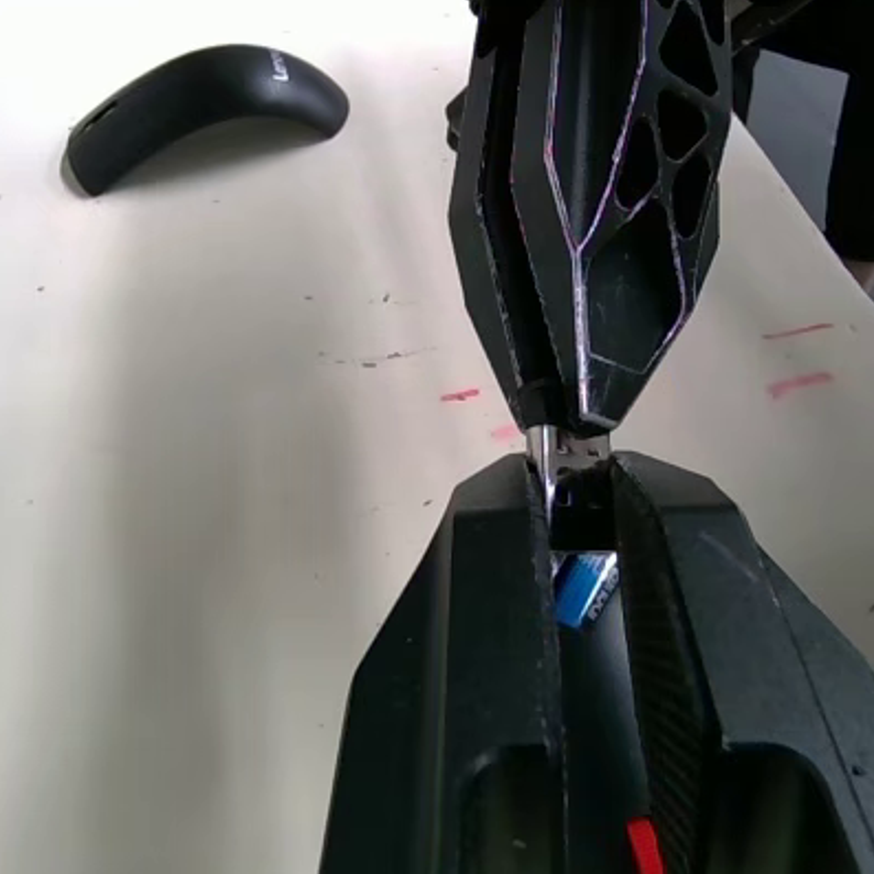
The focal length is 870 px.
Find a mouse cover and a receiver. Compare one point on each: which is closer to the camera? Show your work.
Mouse cover: pixel (208, 95), depth ≈ 33.7 cm
Receiver: pixel (542, 456), depth ≈ 9.5 cm
Compare the depths: 9.5 < 33.7
Closer: receiver
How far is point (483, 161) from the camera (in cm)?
11.1
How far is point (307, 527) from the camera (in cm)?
23.3
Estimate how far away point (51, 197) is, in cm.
34.0
